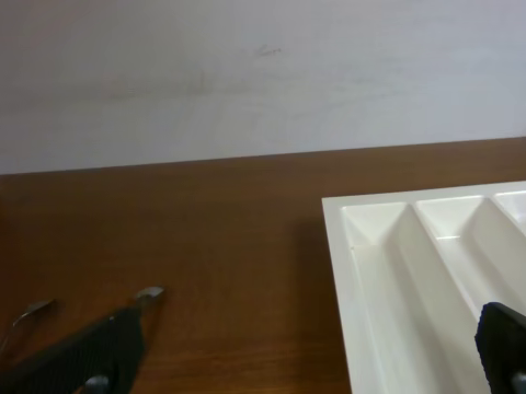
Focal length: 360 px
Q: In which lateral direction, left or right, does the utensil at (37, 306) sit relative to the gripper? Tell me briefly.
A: left
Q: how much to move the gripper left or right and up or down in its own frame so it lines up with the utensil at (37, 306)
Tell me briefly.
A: Go 26.1 cm to the left and 16.8 cm down.
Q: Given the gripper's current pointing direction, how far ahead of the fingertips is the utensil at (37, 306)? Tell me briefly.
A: About 18.3 cm, forward only.
